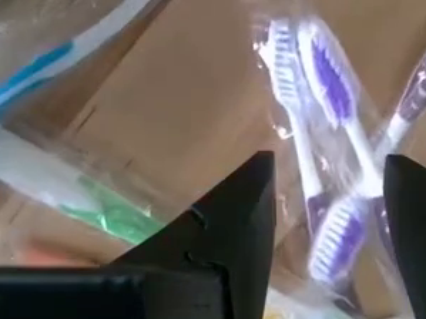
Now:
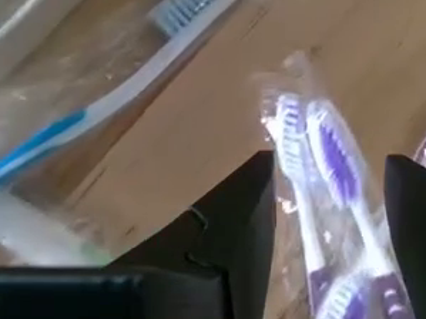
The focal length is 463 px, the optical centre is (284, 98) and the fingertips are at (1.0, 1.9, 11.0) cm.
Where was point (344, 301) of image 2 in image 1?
[341, 222]
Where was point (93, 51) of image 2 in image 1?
out of view
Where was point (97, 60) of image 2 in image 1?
out of view
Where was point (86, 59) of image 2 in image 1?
out of view
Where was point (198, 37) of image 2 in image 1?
out of view
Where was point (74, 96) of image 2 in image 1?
[60, 28]
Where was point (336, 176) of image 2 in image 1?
[330, 96]
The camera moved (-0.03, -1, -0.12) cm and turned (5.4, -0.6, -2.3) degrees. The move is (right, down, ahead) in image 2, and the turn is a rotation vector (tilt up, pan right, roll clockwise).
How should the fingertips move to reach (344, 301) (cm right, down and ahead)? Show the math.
Same point in image 1: (341, 222)
Lens distortion: small
Corrected for the turn = (341, 222) rotated by (-5.4, 0.6, 2.3) degrees = (342, 273)
Disparity in y = 273 - 301 = -28 px
Pixels from centre = 273 - 98 = 175 px
Depth = (focal length * move down - pixels from centre * move ahead) / disparity = (463 * (-1) - 175 * (-0.12)) / (-28) = (-463 - (-21)) / (-28) = -442 / (-28) = 15.8 cm
Right of the camera = (x - centre x) * depth / focal length = (344 - 284) * 15.8 / 463 = 2.0 cm
Down from the camera = (y - centre y) * depth / focal length = (301 - 98) * 15.8 / 463 = 6.9 cm
Offset = (right, down, depth) - fingertips = (2.0, 6.9, 15.8) - (1.0, 1.9, 11.0) = (1.0, 5.0, 4.8) cm
Between the fingers? no
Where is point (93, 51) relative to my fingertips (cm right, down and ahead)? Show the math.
Same point in image 1: out of view, so can't triangulate
Depth by eye: about 14.1 cm
Right of the camera = (x - centre x) * depth / focal length = (93 - 284) * 14.1 / 463 = -5.8 cm
Down from the camera = (y - centre y) * depth / focal length = (51 - 98) * 14.1 / 463 = -1.4 cm
Offset = (right, down, depth) - fingertips = (-5.8, -1.4, 14.1) - (1.0, 1.9, 11.0) = (-6.8, -3.3, 3.1) cm
Between the fingers? no
